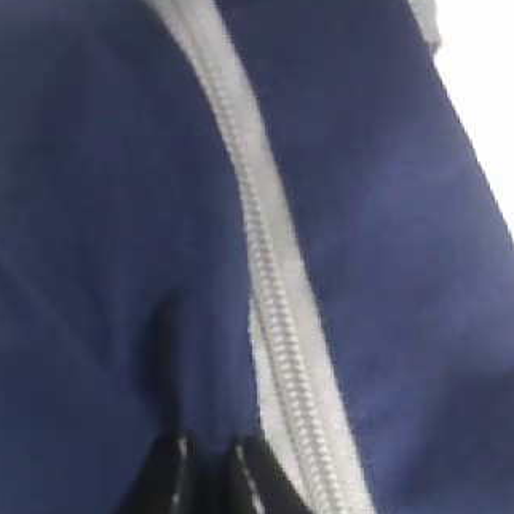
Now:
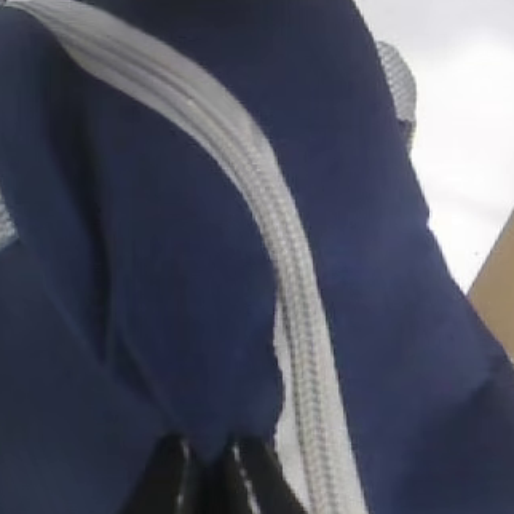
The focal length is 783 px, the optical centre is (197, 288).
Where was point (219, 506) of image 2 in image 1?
on the gripper
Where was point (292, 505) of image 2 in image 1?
on the gripper
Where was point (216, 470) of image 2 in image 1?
on the gripper
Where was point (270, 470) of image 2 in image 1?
on the gripper
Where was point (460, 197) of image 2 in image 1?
out of view
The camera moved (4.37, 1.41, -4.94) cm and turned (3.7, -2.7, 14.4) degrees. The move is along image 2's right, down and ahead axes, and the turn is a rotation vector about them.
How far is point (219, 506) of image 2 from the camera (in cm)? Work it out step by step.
Match in image 1: it moves with the camera, so can't triangulate
Depth: about 10.4 cm
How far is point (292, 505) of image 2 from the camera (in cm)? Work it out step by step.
Match in image 1: it moves with the camera, so can't triangulate
Depth: about 9.4 cm
